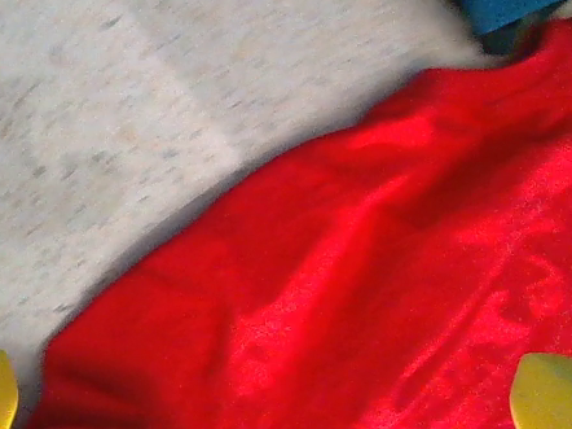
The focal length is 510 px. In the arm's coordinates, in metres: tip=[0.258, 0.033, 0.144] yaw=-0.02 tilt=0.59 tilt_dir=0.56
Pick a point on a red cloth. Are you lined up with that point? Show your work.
Red cloth: at (316, 347)
Going straight down, the gripper lands at: (103, 226)
Gap right in the picture ≈ 0.106 m
Gap up in the picture ≈ -0.076 m
Picture right, in the arm's axes = (cos(yaw), sin(yaw)) = (cos(-0.02), sin(-0.02)) = (1.000, -0.020)
Picture up, in the arm's axes = (-sin(yaw), cos(yaw)) = (0.020, 1.000)
Move = gap right · picture right + gap up · picture up = 0.106 · (1.000, -0.020) + (-0.076) · (0.020, 1.000) = (0.104, -0.078) m
New position = tip + move = (0.258, 0.033) + (0.104, -0.078) = (0.362, -0.045) m
Length of the move = √(0.104² + (-0.078)²) = 0.130 m
Lined up (within 0.02 m)? 0.130 ≥ 0.02, so no
